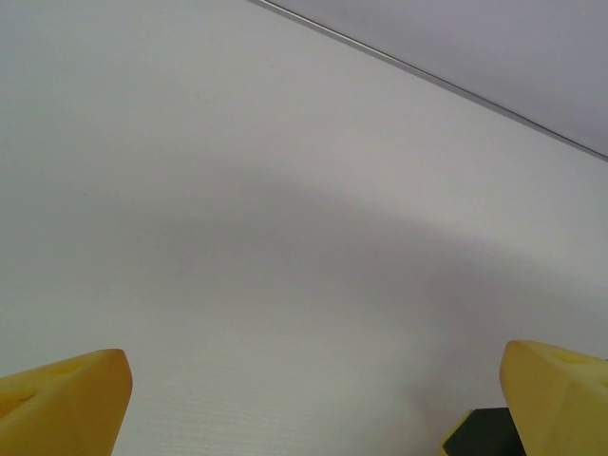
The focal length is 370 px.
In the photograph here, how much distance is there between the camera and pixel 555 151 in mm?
563

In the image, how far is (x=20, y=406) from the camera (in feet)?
0.214

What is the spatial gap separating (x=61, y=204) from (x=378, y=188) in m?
0.270

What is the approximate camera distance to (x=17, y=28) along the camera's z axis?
0.956 ft

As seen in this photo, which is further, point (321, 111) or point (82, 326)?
point (321, 111)

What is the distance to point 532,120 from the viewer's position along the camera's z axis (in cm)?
58.1

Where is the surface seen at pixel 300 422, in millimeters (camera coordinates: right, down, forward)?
(-1, 128, 245)

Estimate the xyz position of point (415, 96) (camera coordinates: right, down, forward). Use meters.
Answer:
(0.146, -0.169, 0.476)

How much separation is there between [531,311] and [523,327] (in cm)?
2.6

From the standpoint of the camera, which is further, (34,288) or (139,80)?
(139,80)

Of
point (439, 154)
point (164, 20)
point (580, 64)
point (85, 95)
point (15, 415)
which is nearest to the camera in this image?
point (15, 415)

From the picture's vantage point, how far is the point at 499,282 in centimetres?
38.3

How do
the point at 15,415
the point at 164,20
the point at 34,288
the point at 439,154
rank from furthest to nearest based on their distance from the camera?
1. the point at 439,154
2. the point at 164,20
3. the point at 34,288
4. the point at 15,415

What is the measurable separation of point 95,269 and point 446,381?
278 mm

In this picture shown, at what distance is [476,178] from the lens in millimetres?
450

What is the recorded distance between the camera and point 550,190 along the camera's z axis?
0.506 metres

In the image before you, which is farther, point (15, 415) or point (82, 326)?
point (82, 326)

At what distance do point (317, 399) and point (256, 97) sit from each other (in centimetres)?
27.3

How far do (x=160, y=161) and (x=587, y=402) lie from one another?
0.288 meters

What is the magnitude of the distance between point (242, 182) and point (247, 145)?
0.041 m

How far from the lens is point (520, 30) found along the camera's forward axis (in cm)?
47.0

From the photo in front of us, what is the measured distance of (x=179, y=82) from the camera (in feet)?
1.090

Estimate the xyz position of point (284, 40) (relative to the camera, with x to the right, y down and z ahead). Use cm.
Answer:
(-1.9, -21.3, 42.1)
